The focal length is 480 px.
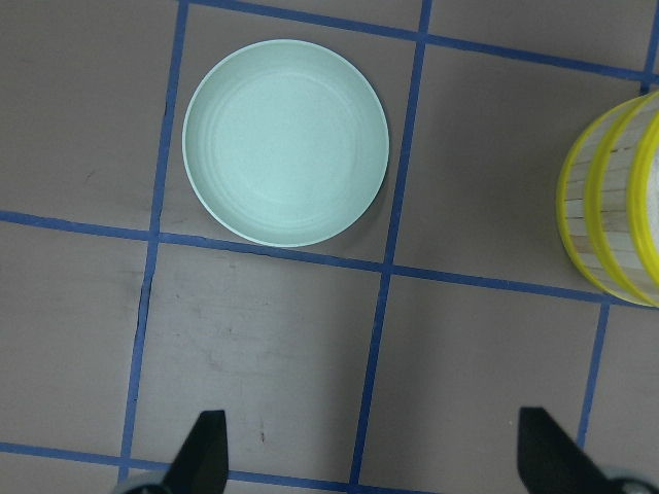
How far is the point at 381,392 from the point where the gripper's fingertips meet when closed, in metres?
0.363

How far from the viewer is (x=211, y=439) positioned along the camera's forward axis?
12.9cm

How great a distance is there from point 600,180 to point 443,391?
0.859 ft

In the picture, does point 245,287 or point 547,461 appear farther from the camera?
point 245,287

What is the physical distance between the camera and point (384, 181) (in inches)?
19.47

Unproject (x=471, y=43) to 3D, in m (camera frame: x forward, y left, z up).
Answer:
(0.491, -0.141, 0.209)

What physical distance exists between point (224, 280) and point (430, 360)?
23.4cm

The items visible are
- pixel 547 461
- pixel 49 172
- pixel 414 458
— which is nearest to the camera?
pixel 547 461

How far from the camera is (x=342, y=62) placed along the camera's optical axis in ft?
1.514

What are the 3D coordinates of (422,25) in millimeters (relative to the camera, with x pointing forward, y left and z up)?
(487, -91, 227)

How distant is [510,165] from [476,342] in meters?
0.191

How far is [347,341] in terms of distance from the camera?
1.649ft

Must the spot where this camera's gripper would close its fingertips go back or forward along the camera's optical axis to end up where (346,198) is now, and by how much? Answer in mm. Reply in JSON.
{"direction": "forward", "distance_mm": 326}

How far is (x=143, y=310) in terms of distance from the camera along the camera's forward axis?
49.0 cm

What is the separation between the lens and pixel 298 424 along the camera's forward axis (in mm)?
505

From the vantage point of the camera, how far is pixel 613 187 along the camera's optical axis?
1.348ft

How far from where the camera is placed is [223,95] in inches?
18.58

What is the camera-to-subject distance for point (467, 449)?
1.696 ft

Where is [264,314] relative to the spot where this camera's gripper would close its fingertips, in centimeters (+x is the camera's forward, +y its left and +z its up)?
(33.6, 8.5, -1.3)

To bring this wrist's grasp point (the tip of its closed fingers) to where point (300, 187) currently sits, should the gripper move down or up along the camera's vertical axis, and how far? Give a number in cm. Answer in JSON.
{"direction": "up", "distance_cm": 11.8}

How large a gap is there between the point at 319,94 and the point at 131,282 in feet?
0.892

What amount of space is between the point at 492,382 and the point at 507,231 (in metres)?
0.164

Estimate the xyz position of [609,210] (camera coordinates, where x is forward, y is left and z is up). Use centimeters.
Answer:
(41.6, -24.1, 3.1)

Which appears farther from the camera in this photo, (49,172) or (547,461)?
(49,172)

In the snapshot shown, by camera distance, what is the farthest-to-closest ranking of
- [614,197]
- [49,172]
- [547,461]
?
1. [49,172]
2. [614,197]
3. [547,461]

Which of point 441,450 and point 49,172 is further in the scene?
point 441,450

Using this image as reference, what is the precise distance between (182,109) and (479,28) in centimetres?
31.5
